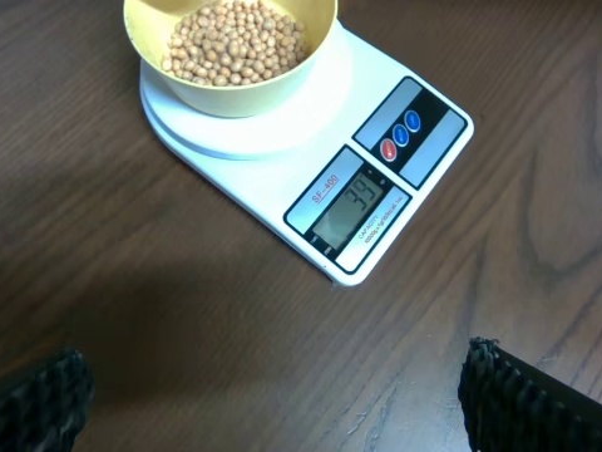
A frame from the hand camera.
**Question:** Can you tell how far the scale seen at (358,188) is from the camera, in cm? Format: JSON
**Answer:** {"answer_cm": 26.0}

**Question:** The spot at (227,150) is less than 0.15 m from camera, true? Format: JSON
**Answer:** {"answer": false}

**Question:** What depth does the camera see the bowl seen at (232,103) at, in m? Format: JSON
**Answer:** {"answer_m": 0.225}

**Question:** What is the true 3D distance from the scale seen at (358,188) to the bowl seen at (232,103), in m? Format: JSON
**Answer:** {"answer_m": 0.093}

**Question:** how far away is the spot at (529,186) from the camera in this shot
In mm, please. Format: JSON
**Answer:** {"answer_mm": 289}

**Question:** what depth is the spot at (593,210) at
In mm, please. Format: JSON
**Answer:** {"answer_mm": 286}

